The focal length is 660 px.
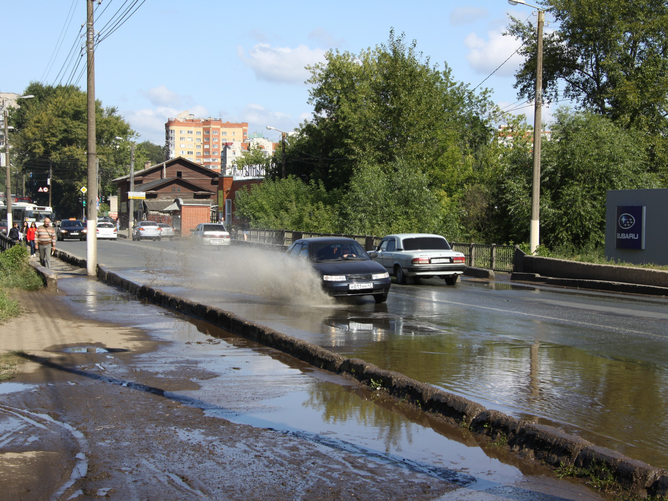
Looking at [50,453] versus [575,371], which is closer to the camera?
[50,453]

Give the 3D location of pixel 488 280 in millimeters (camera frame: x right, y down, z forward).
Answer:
(5460, 1078, 23534)

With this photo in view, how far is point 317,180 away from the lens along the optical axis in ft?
218

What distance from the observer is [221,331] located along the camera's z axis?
11384mm

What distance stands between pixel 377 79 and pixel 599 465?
43128 millimetres

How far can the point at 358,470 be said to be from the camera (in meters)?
4.77

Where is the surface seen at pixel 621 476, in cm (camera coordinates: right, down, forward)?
(190, 149, 441)

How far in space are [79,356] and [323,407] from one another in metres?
4.26

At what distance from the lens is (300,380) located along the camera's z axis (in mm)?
7719

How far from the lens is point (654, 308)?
1480 centimetres

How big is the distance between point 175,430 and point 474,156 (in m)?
65.4

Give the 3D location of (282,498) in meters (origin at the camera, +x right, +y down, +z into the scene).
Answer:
(-0.33, 1.59, 4.26)

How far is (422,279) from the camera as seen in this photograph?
23084mm

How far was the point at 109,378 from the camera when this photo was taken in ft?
25.4

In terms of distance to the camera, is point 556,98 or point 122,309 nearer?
point 122,309

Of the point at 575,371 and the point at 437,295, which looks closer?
the point at 575,371

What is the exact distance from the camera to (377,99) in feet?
137

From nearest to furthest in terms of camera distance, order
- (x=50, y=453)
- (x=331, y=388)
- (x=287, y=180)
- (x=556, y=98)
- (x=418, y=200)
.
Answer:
(x=50, y=453) < (x=331, y=388) < (x=418, y=200) < (x=556, y=98) < (x=287, y=180)

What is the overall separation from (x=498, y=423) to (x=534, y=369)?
9.67 feet

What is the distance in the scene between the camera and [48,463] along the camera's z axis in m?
4.81

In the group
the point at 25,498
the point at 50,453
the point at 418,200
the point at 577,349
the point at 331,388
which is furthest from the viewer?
the point at 418,200

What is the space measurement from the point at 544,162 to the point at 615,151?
308 cm

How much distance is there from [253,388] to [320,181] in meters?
47.4
